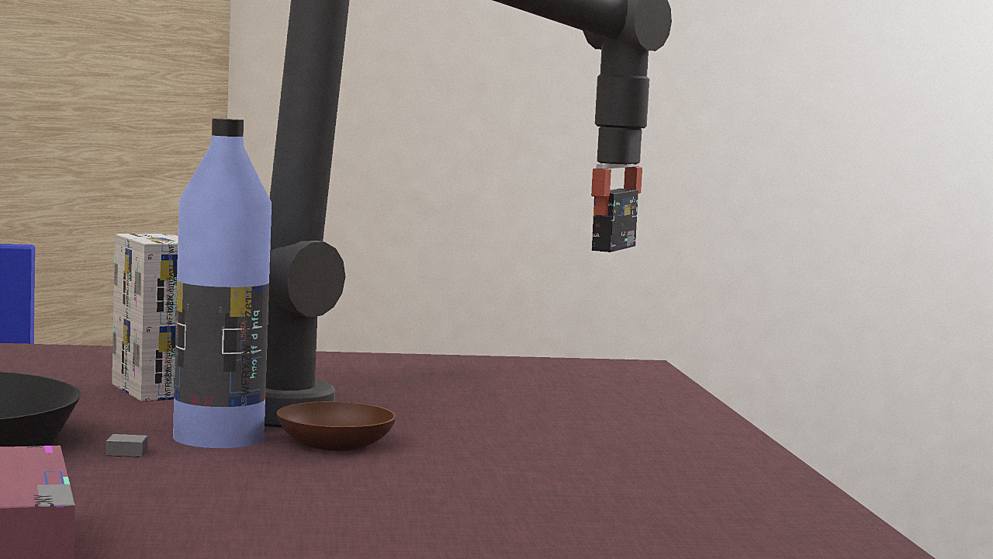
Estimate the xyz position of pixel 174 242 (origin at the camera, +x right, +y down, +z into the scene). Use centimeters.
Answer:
(-34.7, -4.0, 165.8)

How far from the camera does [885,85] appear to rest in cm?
365.3

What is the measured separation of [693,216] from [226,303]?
104.41 inches

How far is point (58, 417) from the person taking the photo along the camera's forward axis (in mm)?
1407

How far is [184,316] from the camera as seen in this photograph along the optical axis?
1463mm

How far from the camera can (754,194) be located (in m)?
3.88

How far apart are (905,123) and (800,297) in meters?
0.50

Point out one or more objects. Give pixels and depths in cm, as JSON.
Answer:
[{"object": "bowl", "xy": [336, 418], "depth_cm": 155.1}]

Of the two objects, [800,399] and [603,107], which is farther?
[800,399]

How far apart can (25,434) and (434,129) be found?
3.15 metres

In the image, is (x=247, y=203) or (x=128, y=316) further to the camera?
(x=128, y=316)

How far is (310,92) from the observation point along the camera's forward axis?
5.103 feet

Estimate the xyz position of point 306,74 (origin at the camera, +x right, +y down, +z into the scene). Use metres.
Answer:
(-0.193, -0.207, 1.554)

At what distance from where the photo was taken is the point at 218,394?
4.790ft

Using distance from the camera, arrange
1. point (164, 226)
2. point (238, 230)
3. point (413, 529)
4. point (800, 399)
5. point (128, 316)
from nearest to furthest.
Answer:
point (413, 529), point (238, 230), point (128, 316), point (800, 399), point (164, 226)

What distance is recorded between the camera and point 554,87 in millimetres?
4211

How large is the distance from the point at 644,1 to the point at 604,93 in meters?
0.12

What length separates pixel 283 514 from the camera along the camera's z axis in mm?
1255
